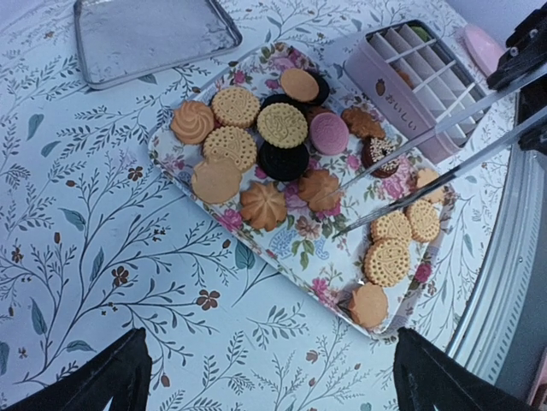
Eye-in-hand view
Ignoring horizontal offset, is the golden cookie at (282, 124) down or up from the floral tray at (323, 265) in the frame?
Answer:
up
Is the golden cookie skinnier than 2 centimetres?
Answer:
no
